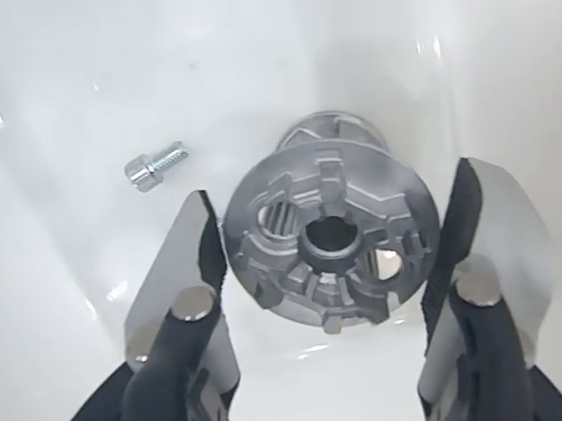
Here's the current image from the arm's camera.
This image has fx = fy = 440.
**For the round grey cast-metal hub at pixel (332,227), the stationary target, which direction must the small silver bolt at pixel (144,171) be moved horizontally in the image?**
Right.

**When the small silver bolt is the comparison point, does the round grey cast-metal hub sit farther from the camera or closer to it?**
Closer.

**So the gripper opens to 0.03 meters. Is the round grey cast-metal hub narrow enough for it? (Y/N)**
N.

